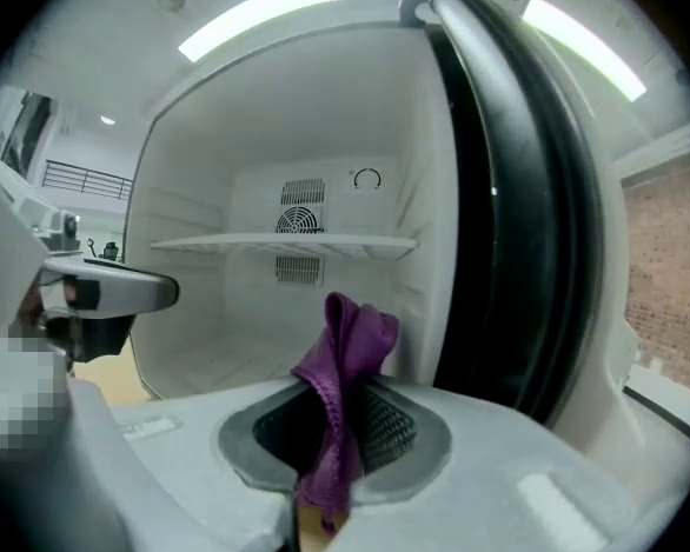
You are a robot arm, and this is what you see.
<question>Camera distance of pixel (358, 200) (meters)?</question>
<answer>0.285 m</answer>
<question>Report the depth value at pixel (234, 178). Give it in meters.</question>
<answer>0.314 m</answer>
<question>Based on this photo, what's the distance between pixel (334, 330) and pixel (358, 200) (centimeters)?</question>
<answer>24.5 cm</answer>
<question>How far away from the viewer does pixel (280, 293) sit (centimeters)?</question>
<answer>29.9 cm</answer>
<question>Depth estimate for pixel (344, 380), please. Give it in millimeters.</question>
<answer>91 mm</answer>
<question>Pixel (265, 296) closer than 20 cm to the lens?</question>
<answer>no</answer>
